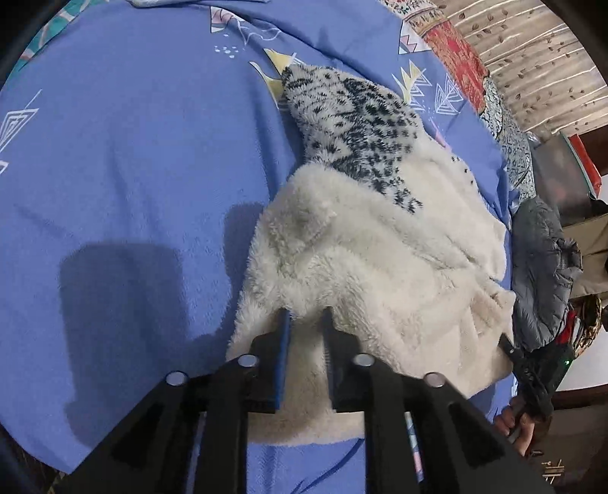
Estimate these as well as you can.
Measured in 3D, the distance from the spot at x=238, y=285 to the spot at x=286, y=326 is 44 mm.
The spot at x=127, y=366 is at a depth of 88 mm.
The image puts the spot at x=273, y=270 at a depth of 124 mm.
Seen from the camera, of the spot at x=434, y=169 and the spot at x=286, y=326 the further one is the spot at x=434, y=169.
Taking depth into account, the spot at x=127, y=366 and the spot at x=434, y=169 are 309 mm apart.
